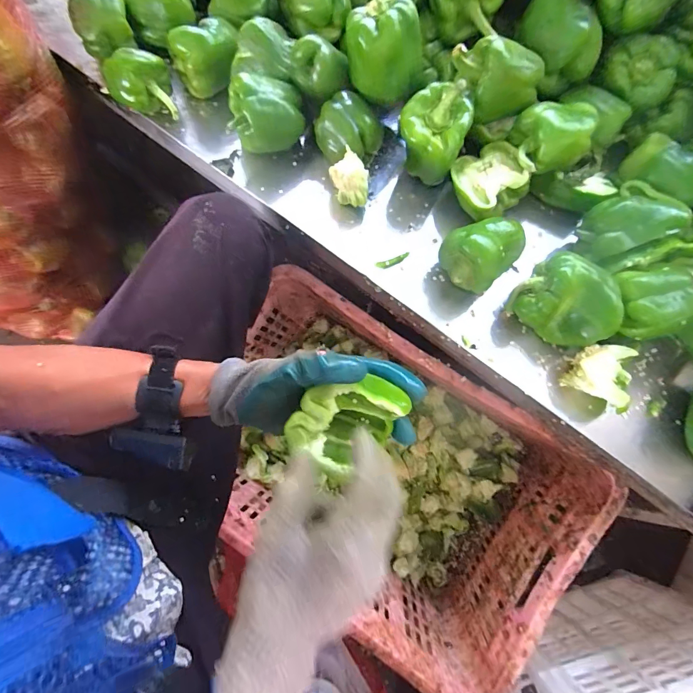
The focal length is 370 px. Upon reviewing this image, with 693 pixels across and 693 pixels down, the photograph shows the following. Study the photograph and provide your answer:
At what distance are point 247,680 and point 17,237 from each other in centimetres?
67.5

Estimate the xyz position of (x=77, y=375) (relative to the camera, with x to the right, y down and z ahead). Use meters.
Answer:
(-0.225, 0.024, 0.311)

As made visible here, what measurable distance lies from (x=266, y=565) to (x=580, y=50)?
57.2 centimetres

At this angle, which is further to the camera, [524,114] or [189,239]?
[524,114]

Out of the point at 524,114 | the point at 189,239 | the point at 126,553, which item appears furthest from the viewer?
the point at 524,114

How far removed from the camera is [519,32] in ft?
1.381

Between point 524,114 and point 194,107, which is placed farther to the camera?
point 194,107

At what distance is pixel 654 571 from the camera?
24.79 inches

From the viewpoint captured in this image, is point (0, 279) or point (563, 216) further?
point (0, 279)

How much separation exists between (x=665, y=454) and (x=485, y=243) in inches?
12.19

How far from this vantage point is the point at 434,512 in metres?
0.631

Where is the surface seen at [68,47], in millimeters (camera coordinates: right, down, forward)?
(-378, -406, 506)

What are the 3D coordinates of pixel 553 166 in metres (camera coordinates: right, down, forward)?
(0.238, -0.207, 0.427)

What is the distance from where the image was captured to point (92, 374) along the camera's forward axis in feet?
1.034

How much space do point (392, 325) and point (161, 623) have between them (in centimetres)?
38.6

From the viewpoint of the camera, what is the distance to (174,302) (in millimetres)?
373

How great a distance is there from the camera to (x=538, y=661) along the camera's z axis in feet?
1.632

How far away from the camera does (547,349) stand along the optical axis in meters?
0.425

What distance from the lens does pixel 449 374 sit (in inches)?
18.51

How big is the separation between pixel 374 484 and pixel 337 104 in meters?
0.420

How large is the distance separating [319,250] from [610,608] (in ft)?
2.285

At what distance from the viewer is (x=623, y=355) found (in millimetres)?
381

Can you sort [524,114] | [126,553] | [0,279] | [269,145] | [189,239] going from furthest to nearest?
[0,279] > [269,145] > [524,114] > [189,239] > [126,553]
